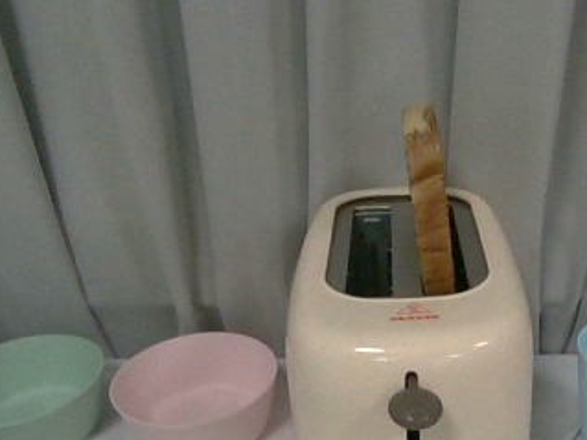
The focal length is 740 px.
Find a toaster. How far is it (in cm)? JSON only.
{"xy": [403, 376], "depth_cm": 34.8}
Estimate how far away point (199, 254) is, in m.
0.574
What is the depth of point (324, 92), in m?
0.497
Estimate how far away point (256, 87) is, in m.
0.494
